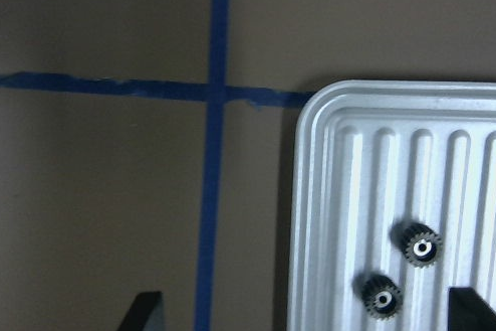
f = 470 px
the ridged silver tray @ (x=481, y=162) camera range ... 260 millimeters
grip width for the small dark bearing gear @ (x=381, y=295) ... 21 millimeters
distance the ridged silver tray @ (x=481, y=162) to the small dark bearing gear @ (x=381, y=295) ... 93 millimeters
